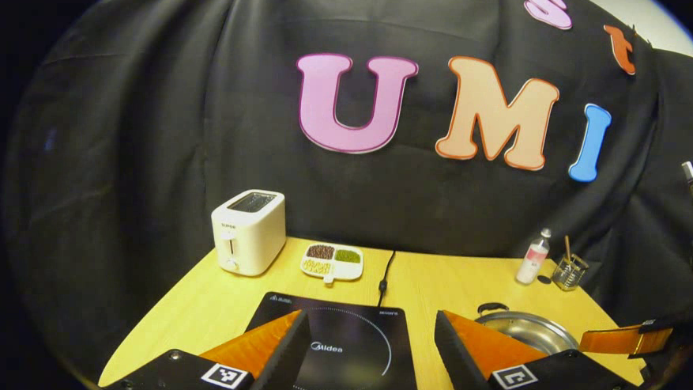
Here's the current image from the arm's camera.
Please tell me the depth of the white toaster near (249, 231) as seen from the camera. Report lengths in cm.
It's 49.0 cm away.
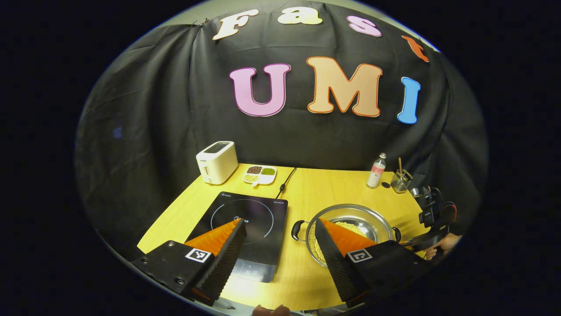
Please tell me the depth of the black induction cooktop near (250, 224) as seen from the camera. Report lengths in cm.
It's 35.9 cm away.
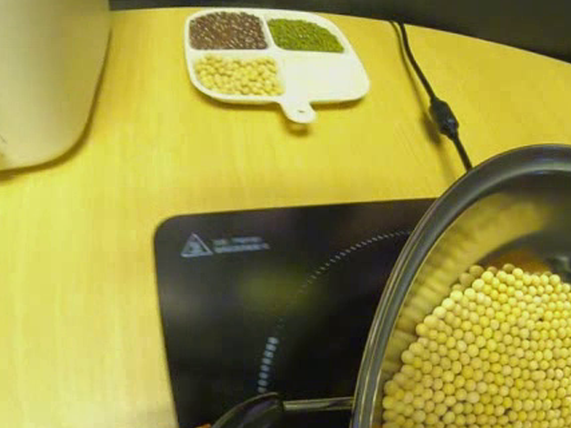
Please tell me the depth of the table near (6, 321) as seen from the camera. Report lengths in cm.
It's 19.2 cm away.
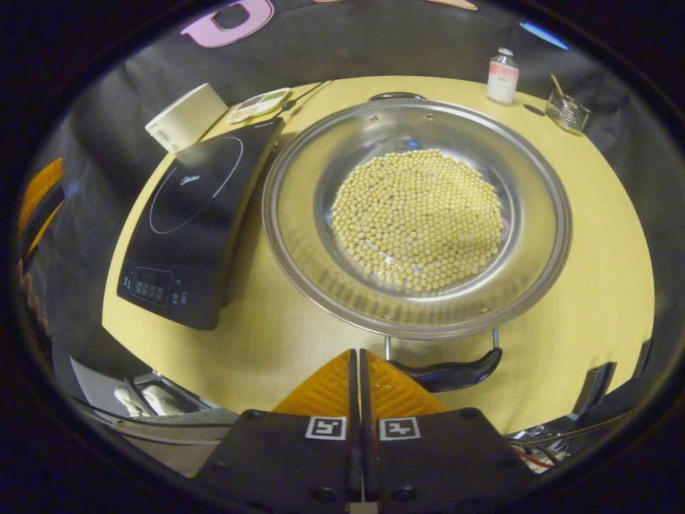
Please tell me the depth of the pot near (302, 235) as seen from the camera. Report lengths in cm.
It's 21.2 cm away.
